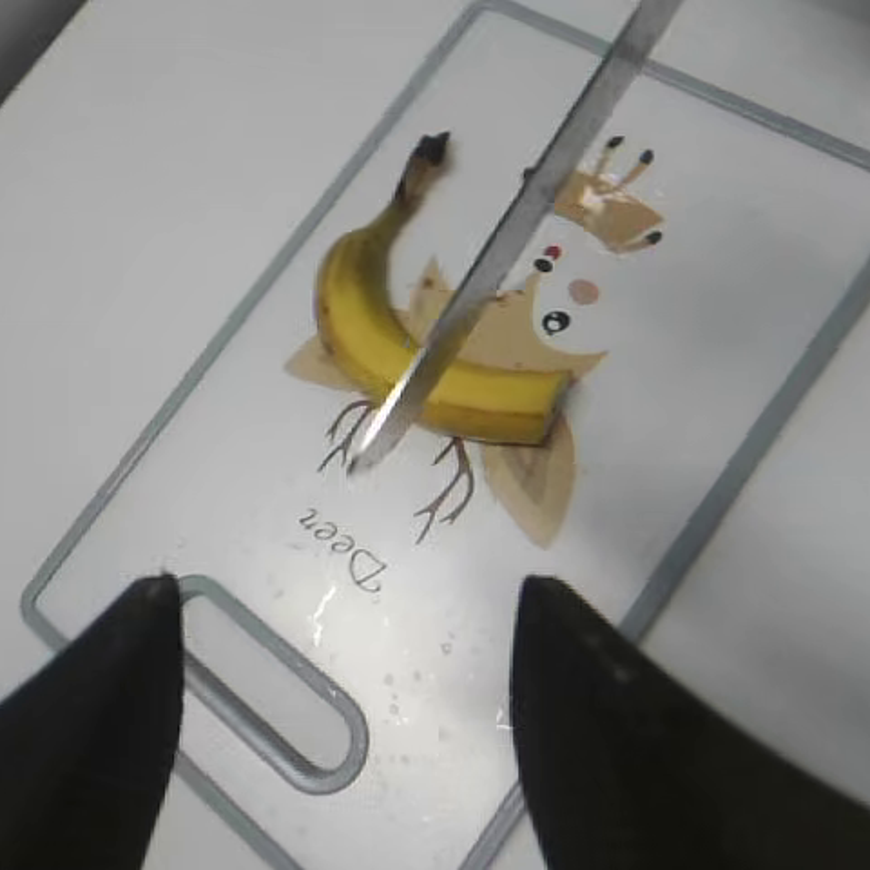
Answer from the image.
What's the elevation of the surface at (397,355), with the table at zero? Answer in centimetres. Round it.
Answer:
3 cm.
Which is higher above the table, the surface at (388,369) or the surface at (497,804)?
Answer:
The surface at (388,369).
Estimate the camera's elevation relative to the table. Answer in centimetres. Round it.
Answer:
37 cm.
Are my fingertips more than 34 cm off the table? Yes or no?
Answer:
No.
